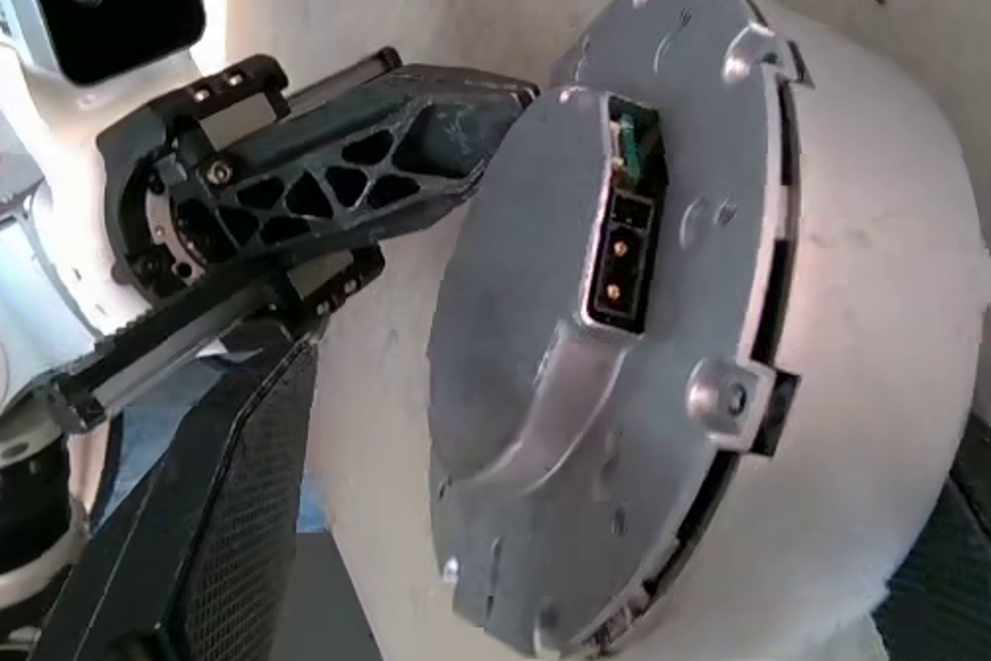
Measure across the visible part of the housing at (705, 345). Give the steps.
True size ≈ 6.7 cm
Edge pixels: (572, 657), (837, 39)
Size in the image = √((837 - 572)² + (657 - 39)²) = 672 px
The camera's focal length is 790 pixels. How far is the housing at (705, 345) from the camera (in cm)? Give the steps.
Depth = focal length × true size / size in the image = 790 × 6.7 / 672 = 7.9 cm
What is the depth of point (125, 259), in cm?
16.5
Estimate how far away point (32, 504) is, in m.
0.231
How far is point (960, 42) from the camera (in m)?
0.100
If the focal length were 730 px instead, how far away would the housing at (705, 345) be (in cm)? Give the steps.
Depth = focal length × true size / size in the image = 730 × 6.7 / 672 = 7.3 cm
